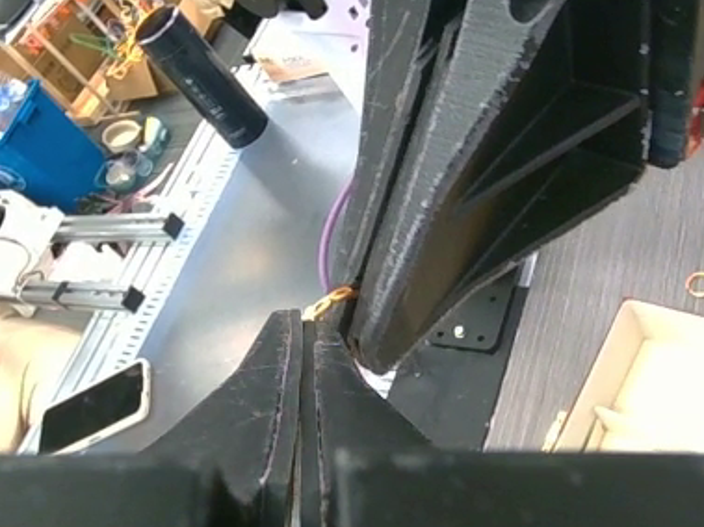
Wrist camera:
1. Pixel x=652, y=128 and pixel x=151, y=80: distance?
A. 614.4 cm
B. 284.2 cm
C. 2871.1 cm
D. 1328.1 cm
B
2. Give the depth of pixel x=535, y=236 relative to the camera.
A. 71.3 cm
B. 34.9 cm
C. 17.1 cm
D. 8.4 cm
C
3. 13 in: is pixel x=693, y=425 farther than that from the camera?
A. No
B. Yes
B
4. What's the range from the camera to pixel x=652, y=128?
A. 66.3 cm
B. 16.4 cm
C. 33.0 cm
B
